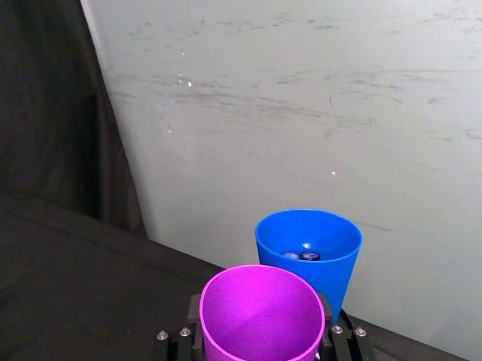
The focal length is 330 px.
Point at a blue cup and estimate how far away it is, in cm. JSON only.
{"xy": [289, 231], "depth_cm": 22.8}
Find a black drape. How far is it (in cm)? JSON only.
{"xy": [44, 141], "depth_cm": 73.1}
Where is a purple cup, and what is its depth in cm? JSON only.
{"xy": [261, 314], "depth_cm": 16.4}
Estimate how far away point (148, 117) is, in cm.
81.2
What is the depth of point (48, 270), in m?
0.47
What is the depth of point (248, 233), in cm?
78.9
